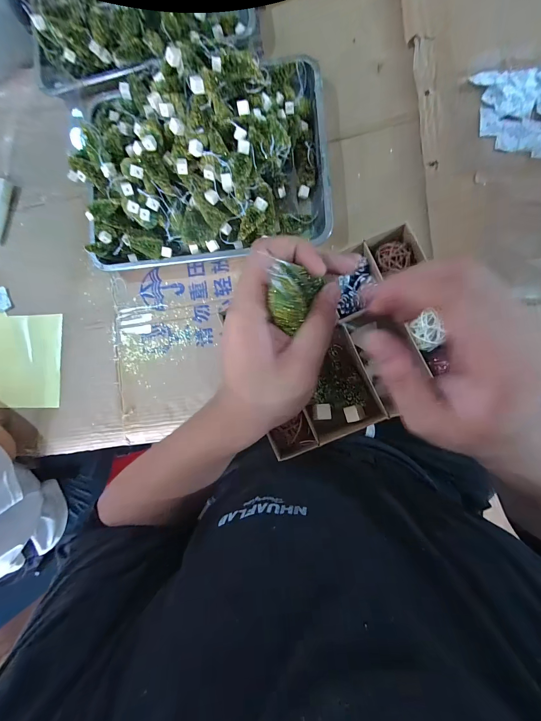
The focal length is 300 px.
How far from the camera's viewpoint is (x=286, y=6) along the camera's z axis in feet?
1.82

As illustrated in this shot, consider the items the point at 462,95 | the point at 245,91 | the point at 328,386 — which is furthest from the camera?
the point at 462,95

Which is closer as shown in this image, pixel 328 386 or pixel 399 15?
pixel 328 386

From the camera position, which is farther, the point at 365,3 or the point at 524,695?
the point at 365,3

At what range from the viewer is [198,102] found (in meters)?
0.43

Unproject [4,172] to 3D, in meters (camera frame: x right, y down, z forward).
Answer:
(-0.551, -0.388, 0.611)

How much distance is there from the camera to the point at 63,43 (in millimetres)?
517

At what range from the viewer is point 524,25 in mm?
493

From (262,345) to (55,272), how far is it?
0.64 metres

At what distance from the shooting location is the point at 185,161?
1.503 feet

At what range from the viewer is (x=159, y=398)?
1.847ft

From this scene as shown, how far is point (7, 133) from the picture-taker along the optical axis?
607 millimetres

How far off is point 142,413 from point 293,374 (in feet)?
1.56

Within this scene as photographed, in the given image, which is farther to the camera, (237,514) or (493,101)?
(493,101)

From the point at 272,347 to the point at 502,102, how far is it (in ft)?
2.01

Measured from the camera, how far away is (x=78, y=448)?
0.59m

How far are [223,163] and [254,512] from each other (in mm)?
464

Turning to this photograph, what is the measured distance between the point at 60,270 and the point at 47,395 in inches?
10.13

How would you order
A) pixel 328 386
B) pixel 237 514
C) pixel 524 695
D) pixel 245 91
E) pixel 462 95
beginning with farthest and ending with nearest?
pixel 462 95 → pixel 245 91 → pixel 328 386 → pixel 237 514 → pixel 524 695

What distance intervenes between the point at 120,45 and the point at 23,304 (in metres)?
0.52

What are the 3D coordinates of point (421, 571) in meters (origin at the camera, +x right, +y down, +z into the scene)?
(0.095, 0.133, 0.186)

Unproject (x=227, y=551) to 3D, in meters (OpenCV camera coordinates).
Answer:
(-0.032, 0.140, 0.218)

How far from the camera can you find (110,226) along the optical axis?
0.54 metres
